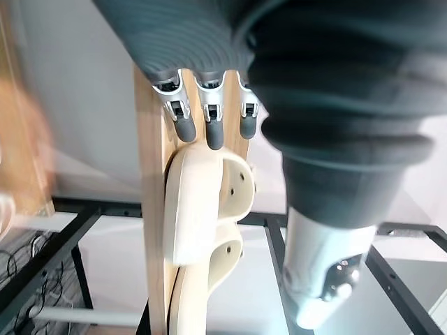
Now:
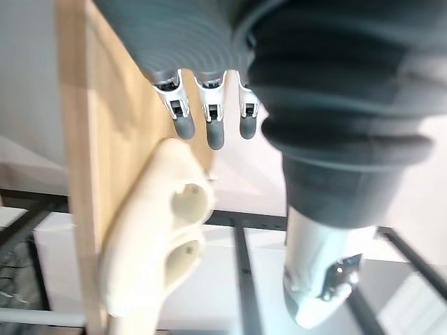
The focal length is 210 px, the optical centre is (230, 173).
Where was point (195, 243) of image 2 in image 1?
[235, 243]
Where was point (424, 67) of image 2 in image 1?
on the gripper
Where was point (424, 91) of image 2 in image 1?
on the gripper
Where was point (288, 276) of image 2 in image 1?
on the gripper
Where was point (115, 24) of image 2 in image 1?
on the gripper
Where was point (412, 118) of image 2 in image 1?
on the gripper
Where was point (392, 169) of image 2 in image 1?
on the gripper
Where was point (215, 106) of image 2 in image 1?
on the gripper
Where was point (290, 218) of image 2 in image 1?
on the gripper
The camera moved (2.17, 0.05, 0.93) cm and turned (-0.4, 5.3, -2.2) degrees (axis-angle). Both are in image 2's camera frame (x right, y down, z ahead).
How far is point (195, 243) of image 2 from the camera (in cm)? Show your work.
Match in image 1: (235, 243)
Lens distortion: small
Without the rotation = (235, 243) rotated by (0.4, -5.3, 2.2) degrees = (213, 241)
Shift in x = 213 - 195 = 18 px
Pixels from centre = 213 - 230 = -17 px
Depth = (focal length * move right - pixels from centre * move ahead) / shift = (210 * 2.17 - (-17) * 0.93) / 18 = (455.7 - (-15.81)) / 18 = 471.51 / 18 = 26.2 cm
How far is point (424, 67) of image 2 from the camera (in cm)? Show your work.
Match in image 1: it moves with the camera, so can't triangulate
Depth by eye ~ 4.5 cm
